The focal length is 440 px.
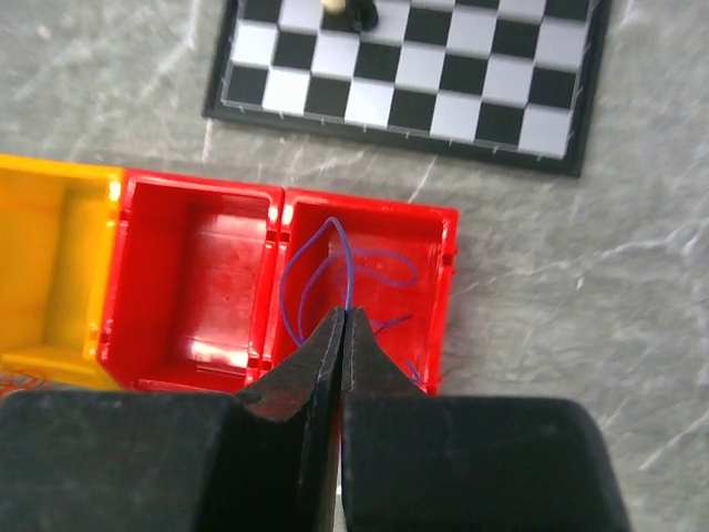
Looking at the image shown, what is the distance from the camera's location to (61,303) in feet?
1.300

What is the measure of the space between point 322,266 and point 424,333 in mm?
102

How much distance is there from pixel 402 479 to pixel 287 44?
39.7 centimetres

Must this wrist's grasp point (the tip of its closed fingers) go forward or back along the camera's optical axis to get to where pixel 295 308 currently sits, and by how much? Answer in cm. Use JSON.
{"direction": "forward", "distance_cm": 17.8}

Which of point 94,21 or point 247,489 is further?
point 94,21

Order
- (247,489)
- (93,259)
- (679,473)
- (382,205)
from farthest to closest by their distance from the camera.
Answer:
(93,259)
(679,473)
(382,205)
(247,489)

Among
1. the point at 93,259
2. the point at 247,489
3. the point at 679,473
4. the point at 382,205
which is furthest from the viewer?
the point at 93,259

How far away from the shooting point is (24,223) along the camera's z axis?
0.362 m

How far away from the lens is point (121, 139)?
39.8 cm

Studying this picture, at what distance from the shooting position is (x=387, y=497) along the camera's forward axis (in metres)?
0.029

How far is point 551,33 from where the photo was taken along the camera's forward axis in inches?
13.66

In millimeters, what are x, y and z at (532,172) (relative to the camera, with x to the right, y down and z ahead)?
(142, -77, 363)

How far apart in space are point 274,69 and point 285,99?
1.11 inches

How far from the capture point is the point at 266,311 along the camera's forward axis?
0.298 meters

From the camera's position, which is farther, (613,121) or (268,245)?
(613,121)

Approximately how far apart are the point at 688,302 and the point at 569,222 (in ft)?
0.372

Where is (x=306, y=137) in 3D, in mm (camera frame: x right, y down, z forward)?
(-50, -110, 382)

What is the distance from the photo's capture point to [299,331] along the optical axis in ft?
1.129

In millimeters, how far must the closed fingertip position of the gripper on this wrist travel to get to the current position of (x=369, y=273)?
221

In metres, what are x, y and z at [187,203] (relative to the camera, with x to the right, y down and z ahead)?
(-0.149, -0.051, 0.369)

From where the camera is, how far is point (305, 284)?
0.339 m

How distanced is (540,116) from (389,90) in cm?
12.3

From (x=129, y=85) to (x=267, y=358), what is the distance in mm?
294

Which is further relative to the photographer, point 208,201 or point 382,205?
point 208,201

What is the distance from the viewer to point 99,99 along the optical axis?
402 millimetres

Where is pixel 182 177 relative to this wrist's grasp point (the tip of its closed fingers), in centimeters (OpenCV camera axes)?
(-12.3, -7.9, 15.8)

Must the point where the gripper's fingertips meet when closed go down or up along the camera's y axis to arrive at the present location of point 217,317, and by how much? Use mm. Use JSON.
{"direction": "down", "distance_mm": 29}
